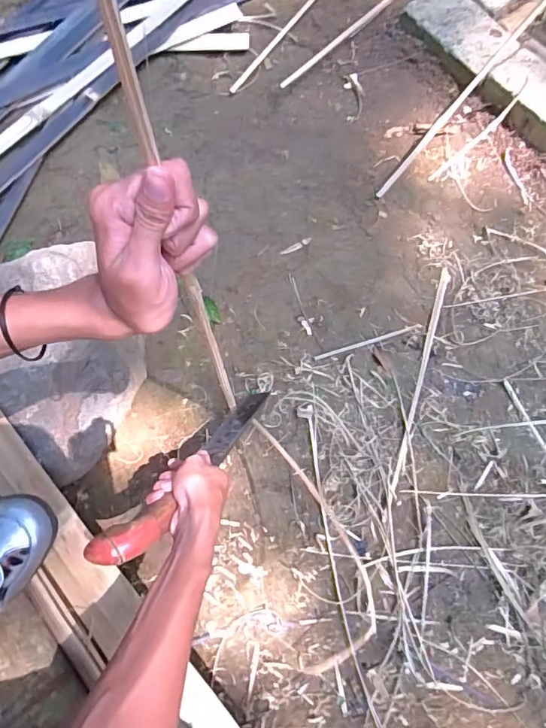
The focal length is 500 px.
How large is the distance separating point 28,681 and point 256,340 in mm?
535

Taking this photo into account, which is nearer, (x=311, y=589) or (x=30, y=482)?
(x=30, y=482)

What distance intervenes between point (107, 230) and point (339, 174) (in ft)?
2.456

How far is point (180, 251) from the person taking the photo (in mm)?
299

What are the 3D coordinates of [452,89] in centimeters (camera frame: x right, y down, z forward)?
(34.3, -52.4, 95.1)

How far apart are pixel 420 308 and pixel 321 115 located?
424mm

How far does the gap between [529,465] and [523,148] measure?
1.926 ft

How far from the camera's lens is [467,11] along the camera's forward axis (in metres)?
0.944

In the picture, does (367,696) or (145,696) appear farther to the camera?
(367,696)

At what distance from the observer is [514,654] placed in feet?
2.351

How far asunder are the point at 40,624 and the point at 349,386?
0.531 metres

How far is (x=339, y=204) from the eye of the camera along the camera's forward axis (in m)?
0.913

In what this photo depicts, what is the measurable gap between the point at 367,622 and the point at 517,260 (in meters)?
0.660

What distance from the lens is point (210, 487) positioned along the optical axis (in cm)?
48.4

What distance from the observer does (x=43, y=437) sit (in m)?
0.613

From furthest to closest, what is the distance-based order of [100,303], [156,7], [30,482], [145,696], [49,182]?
[156,7] → [49,182] → [30,482] → [145,696] → [100,303]

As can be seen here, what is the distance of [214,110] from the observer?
0.957 metres

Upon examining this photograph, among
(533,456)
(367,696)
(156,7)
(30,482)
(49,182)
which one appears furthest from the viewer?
(156,7)

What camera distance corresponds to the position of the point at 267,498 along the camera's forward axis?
0.762 metres

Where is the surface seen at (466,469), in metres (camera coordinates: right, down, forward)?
(0.307, 0.168, 0.789)

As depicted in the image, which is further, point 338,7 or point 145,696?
point 338,7

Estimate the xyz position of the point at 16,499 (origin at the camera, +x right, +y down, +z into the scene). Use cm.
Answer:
(-25.6, 13.6, 49.7)

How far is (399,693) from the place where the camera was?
70.0cm
